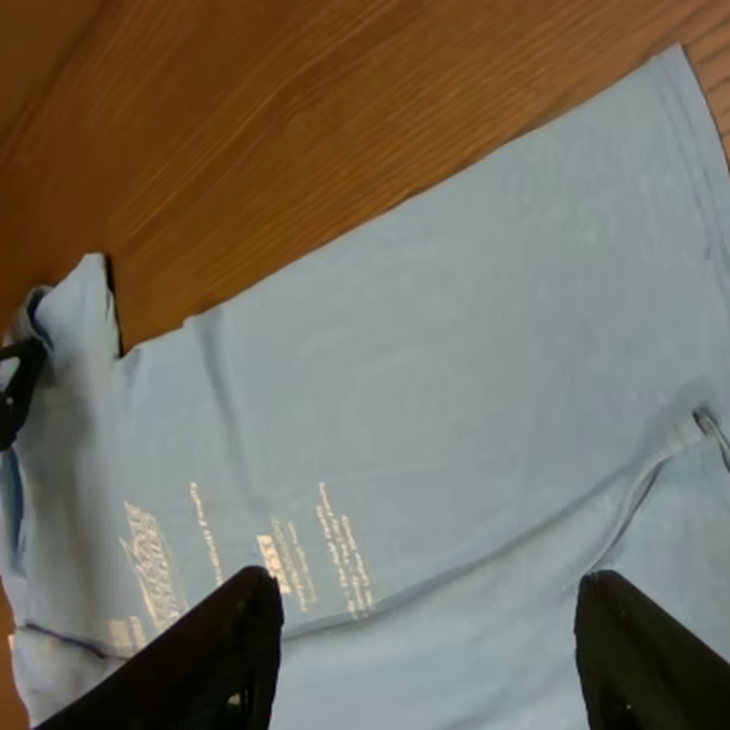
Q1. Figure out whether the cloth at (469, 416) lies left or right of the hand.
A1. right

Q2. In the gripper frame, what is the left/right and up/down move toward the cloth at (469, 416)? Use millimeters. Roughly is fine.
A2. 21 to the right; 99 down

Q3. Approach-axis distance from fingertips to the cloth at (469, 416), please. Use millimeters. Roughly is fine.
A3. 233

